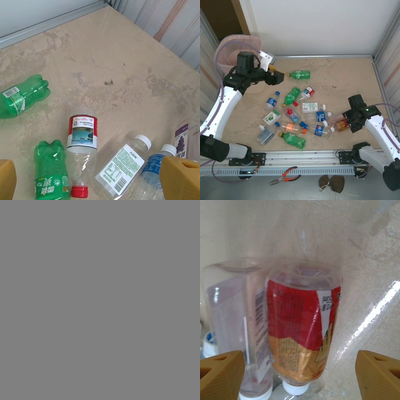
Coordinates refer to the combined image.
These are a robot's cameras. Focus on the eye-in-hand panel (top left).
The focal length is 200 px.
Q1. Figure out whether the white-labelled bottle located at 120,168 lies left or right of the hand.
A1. right

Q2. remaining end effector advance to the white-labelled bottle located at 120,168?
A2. approx. 214 mm

